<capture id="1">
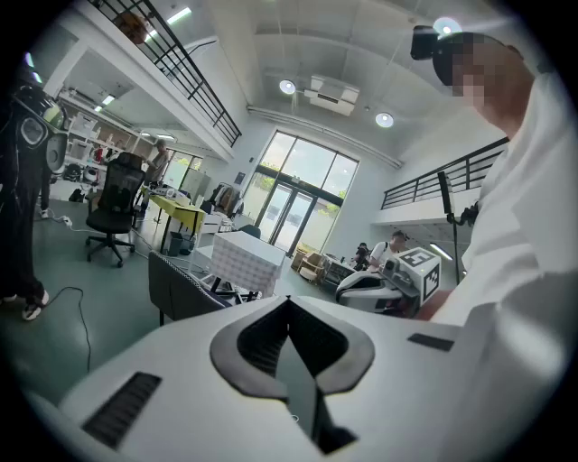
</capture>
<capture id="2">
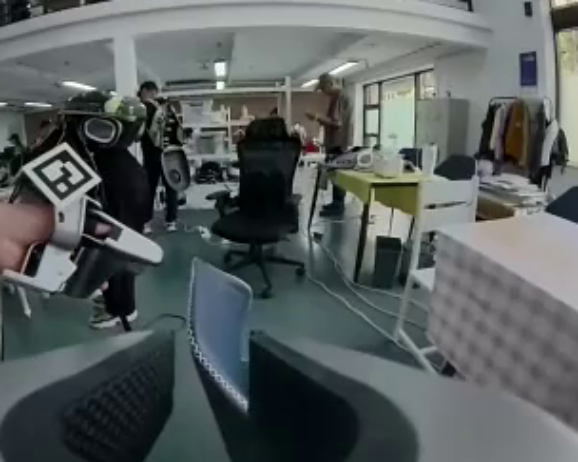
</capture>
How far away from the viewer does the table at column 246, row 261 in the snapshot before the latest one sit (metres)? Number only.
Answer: 1.18
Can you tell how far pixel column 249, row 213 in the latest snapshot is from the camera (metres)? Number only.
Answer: 2.13
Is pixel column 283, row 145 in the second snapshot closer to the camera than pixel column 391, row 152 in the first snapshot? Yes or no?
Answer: yes
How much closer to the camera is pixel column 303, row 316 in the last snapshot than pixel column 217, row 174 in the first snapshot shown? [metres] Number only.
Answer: 2.64
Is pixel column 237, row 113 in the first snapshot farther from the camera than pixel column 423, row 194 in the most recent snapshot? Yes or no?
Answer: yes
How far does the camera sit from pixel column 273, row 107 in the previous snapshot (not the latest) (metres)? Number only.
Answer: 4.09
